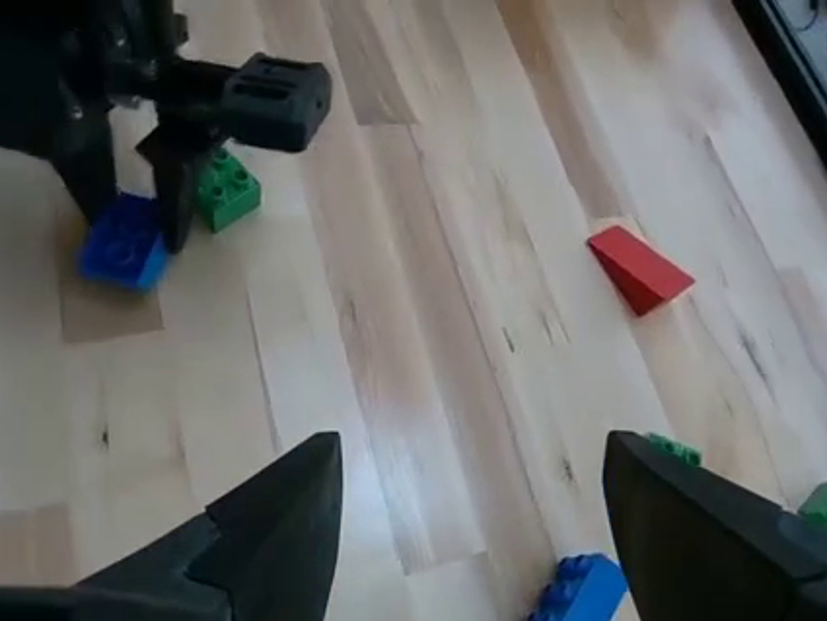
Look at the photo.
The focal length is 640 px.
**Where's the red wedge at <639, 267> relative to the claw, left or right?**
Right

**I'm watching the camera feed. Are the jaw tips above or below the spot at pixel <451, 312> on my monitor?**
Below

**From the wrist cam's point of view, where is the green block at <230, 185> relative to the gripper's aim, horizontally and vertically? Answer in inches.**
4.1 inches to the left / 0.8 inches up

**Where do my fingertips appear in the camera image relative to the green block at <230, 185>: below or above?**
Below

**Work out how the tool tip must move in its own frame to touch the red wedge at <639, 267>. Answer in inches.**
5.1 inches to the right / 1.2 inches down / 11.2 inches forward

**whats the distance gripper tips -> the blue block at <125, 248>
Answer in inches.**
10.1 inches

